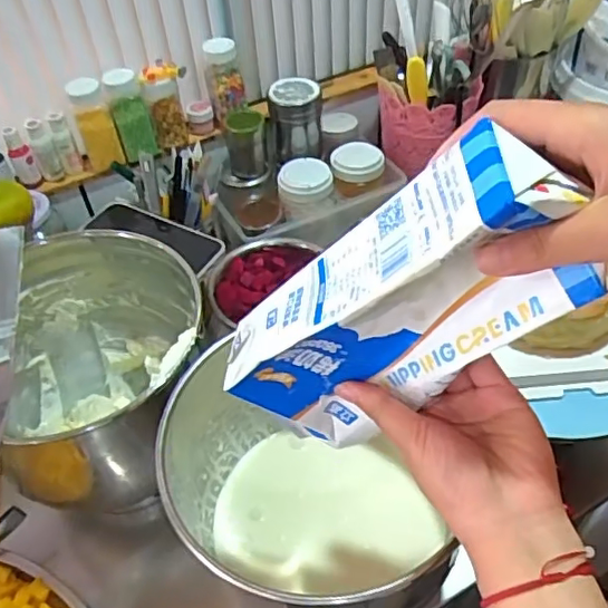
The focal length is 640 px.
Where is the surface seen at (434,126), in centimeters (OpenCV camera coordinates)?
(16.9, -22.9, 82.4)

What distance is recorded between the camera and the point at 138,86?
0.773 m

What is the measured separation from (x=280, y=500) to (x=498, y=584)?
278 mm

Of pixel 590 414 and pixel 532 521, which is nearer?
pixel 532 521

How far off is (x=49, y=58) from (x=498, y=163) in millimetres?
628

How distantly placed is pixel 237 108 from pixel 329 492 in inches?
20.48

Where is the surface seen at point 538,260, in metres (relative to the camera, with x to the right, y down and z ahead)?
(0.106, -0.020, 0.284)

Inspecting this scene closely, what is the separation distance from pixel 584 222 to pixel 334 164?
59.7 cm

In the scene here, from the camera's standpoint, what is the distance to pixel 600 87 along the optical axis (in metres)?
0.908

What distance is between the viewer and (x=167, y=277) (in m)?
0.627

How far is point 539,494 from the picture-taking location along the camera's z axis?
328 millimetres

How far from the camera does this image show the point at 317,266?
360 millimetres

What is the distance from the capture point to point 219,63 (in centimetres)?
80.1

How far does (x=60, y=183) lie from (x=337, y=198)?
349 mm

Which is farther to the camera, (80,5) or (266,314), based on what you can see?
(80,5)

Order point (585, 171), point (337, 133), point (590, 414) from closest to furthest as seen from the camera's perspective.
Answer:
point (585, 171), point (590, 414), point (337, 133)

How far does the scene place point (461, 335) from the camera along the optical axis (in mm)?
336

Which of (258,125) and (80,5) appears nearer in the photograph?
(80,5)

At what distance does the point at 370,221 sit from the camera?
334mm

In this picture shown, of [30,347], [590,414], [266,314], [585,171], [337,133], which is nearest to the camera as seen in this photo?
[585,171]

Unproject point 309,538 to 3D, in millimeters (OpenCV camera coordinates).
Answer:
(5, 202, 541)

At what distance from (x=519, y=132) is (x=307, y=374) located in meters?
0.173

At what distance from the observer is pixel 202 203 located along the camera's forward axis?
0.793 m
